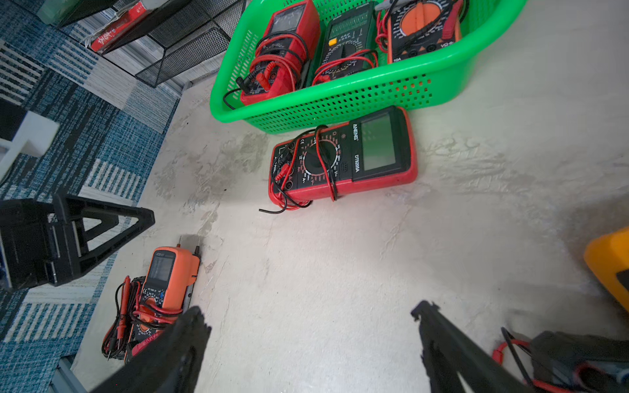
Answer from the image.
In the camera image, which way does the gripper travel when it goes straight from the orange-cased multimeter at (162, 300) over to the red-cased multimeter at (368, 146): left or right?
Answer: Right
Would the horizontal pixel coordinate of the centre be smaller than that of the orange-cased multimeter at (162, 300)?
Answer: No
